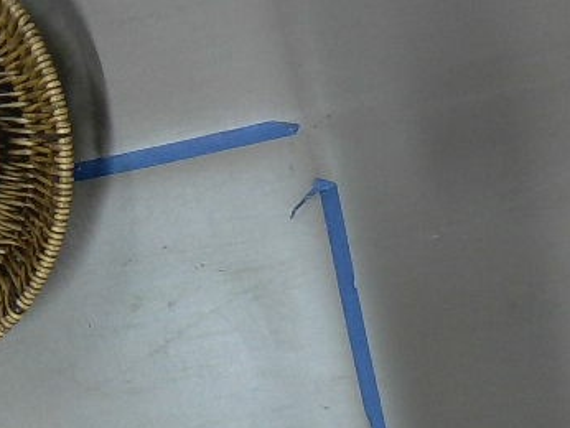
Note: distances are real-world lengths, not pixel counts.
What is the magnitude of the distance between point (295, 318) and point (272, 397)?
0.047 meters

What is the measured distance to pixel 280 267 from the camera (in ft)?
1.347

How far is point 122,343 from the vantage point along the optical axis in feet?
1.400

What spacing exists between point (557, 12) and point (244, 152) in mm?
170

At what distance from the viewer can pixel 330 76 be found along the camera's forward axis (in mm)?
393

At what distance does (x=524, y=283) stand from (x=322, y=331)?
11.0 centimetres

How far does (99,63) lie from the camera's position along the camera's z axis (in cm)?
40.5

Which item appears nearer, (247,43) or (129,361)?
(247,43)

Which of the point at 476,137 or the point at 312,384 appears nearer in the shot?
the point at 476,137

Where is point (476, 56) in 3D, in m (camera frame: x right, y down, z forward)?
(0.096, -0.078, 0.384)

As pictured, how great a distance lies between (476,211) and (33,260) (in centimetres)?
22.5

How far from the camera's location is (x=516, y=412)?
40.9 centimetres

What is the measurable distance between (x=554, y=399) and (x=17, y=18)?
331 mm

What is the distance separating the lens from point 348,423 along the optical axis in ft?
1.376

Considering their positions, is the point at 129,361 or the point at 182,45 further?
the point at 129,361

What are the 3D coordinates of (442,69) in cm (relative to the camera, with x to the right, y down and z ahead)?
(7.9, -7.2, 38.7)

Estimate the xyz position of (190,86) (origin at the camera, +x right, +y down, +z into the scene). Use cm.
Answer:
(-4.8, -6.5, 40.2)

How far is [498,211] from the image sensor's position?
39.4 centimetres

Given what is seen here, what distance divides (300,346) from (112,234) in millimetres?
118

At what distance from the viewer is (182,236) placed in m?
0.414

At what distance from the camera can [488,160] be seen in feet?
1.283
